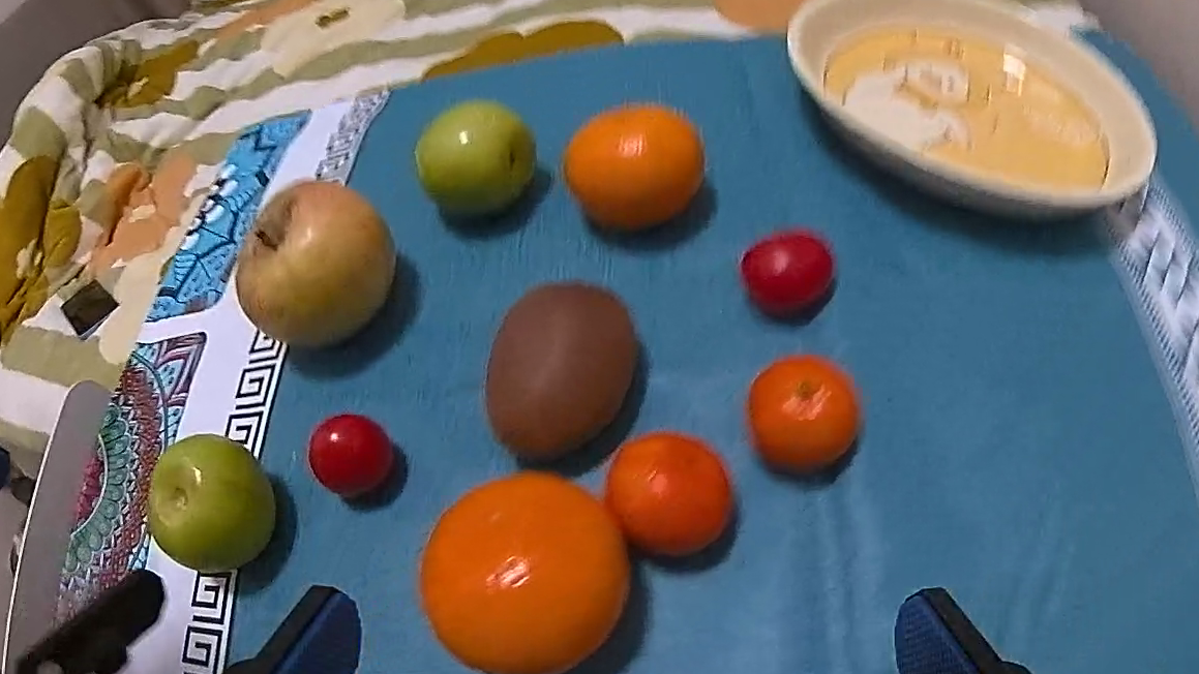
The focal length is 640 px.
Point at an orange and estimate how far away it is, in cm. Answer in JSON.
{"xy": [528, 556], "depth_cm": 15.5}
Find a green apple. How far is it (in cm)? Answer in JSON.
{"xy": [211, 510], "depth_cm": 18.8}
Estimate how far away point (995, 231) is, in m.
0.238
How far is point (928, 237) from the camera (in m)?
0.241
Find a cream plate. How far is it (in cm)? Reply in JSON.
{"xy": [838, 14], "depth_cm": 29.2}
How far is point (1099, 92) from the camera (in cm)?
24.7
